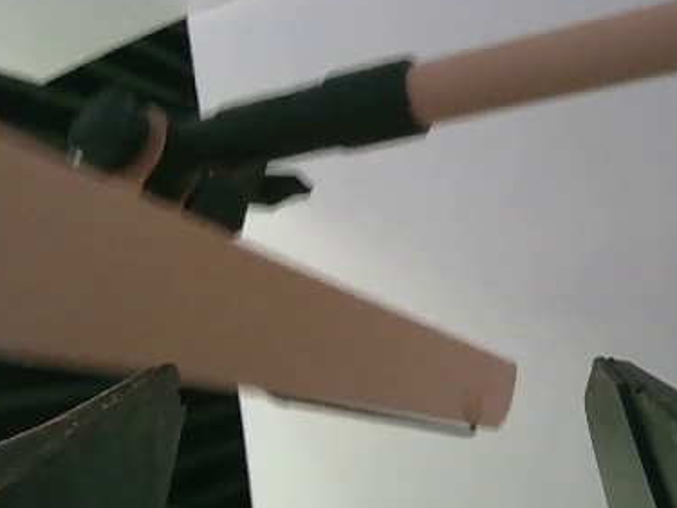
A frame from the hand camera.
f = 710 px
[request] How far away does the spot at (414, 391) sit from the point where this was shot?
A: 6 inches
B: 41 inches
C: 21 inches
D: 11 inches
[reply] D
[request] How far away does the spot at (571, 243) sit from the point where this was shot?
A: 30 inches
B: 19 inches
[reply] A
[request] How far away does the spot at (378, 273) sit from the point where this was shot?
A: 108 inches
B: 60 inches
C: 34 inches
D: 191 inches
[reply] C
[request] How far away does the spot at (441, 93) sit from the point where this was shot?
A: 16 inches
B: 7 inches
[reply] B
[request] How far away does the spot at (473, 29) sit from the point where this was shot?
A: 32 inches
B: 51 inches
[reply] A
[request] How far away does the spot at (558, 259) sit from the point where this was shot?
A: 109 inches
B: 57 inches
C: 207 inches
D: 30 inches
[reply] D
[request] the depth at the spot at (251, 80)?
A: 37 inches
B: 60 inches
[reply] A
